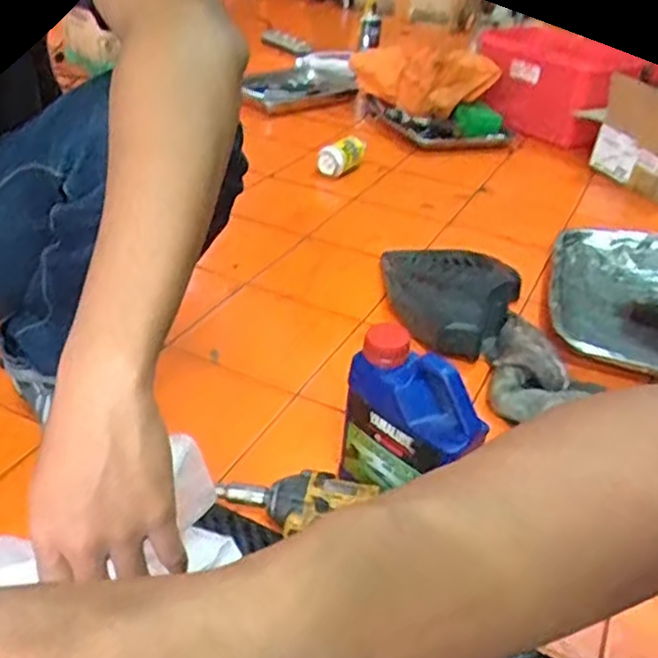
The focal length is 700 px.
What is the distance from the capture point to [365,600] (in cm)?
19.0

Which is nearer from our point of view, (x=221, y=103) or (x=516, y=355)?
(x=221, y=103)

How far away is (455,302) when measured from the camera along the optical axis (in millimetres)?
979

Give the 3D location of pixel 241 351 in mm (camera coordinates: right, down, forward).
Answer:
(-130, 34, 1041)

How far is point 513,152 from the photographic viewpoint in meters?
1.582

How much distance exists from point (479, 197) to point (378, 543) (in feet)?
4.469

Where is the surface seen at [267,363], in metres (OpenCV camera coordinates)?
(-0.090, 0.050, 1.023)

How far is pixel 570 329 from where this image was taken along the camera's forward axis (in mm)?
1081

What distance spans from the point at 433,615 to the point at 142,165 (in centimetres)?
30.8

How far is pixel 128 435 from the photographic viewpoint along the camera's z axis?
0.378 meters

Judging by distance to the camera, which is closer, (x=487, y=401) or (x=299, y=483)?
(x=299, y=483)

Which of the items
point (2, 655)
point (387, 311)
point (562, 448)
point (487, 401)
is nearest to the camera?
point (2, 655)

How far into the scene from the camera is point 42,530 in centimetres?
38.2

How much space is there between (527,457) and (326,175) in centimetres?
129.3

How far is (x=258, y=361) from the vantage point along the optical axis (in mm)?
1029

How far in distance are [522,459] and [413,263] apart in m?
0.888

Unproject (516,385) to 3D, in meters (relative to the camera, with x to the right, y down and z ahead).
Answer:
(0.238, 0.071, 0.886)

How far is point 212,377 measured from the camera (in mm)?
914

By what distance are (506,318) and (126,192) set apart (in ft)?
2.222

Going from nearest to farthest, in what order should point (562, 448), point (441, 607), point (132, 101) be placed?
point (441, 607) → point (562, 448) → point (132, 101)

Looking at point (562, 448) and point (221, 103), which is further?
point (221, 103)

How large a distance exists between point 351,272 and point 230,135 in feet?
2.314

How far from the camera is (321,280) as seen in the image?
1.131 metres
